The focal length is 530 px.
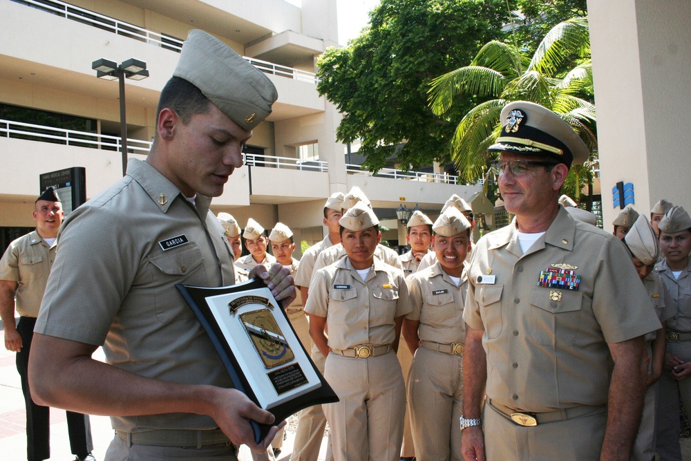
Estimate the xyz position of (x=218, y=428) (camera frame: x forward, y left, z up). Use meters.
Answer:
(1.55, 0.37, -0.58)

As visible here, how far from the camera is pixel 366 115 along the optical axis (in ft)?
58.7

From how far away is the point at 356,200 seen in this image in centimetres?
568

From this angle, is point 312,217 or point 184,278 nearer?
point 184,278

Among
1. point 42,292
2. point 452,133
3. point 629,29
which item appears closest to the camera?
point 42,292

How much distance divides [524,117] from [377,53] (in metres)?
15.8

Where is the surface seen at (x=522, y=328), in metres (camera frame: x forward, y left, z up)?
(2.36, -0.78, -0.43)

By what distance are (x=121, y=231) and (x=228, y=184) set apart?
1796 centimetres

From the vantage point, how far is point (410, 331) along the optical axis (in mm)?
4480

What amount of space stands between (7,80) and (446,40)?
13.2 meters

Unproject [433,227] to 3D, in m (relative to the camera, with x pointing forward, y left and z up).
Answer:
(4.70, -0.78, 0.02)

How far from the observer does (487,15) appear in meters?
17.0

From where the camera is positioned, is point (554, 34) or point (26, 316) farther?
point (554, 34)

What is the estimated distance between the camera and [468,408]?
106 inches

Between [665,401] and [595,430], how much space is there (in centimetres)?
265

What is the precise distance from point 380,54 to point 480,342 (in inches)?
626

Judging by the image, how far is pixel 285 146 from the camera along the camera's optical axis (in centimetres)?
2439

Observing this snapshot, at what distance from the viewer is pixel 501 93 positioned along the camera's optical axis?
12594mm

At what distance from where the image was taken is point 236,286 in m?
1.56

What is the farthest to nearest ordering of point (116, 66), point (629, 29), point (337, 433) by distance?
point (116, 66), point (629, 29), point (337, 433)

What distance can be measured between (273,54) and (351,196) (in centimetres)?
1967

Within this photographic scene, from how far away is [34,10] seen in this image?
14.5 m

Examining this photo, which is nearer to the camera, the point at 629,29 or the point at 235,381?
the point at 235,381
